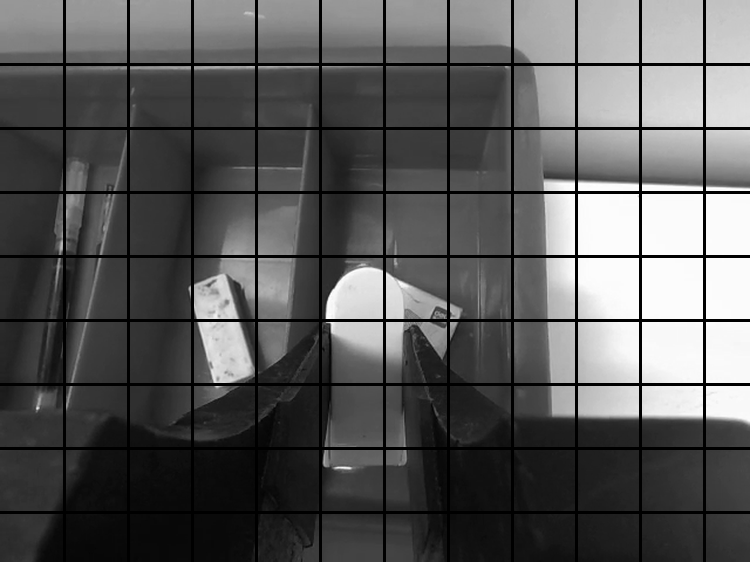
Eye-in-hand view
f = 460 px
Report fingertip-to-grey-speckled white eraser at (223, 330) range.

0.105 meters

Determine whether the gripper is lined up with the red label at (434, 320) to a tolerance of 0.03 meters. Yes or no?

no

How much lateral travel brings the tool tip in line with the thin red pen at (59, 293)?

left: 0.167 meters

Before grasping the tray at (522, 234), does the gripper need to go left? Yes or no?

no

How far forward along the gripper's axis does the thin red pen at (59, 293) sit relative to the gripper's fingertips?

0.066 meters

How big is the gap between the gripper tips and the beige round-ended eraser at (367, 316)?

0.020 meters

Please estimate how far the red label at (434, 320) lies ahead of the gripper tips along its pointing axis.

0.042 meters

